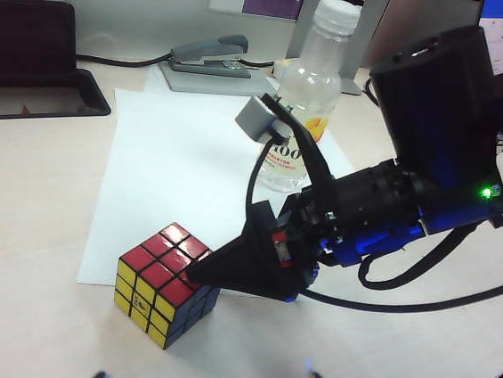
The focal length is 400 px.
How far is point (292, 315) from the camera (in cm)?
36.0
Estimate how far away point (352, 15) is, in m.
0.37
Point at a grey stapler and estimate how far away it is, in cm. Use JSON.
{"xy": [214, 57], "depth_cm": 64.4}
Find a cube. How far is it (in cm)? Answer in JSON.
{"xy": [157, 294], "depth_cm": 27.6}
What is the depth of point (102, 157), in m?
0.45
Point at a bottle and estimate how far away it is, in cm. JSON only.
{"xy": [309, 84], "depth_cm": 40.3}
